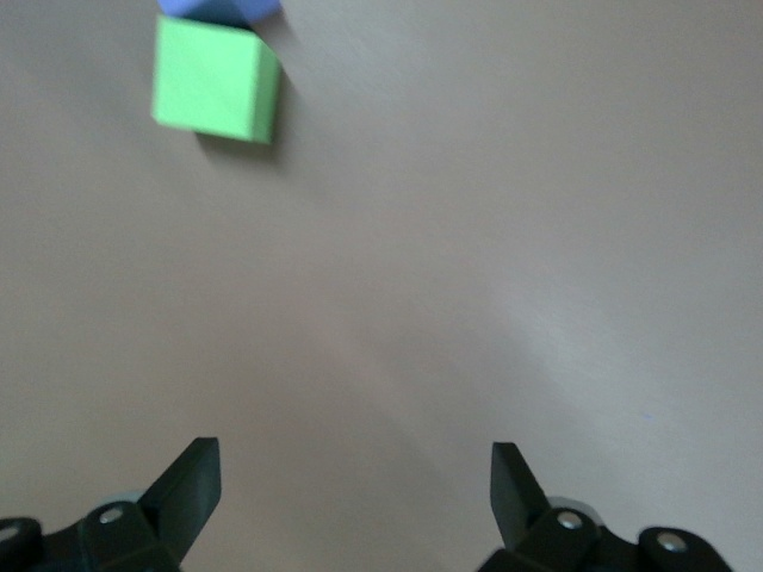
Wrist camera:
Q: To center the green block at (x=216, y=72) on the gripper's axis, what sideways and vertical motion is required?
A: left by 9.4 centimetres and up by 18.6 centimetres
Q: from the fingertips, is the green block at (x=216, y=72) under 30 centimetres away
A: yes
